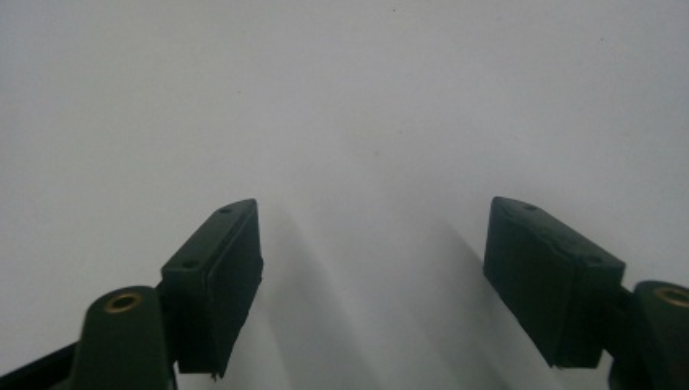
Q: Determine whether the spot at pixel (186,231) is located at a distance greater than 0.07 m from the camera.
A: yes
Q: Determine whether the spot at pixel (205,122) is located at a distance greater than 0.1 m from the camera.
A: yes
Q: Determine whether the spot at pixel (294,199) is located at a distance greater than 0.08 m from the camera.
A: yes
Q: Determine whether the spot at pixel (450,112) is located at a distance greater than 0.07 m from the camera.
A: yes
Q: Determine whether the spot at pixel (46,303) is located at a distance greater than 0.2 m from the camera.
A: no
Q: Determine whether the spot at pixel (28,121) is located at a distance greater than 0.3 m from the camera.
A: no
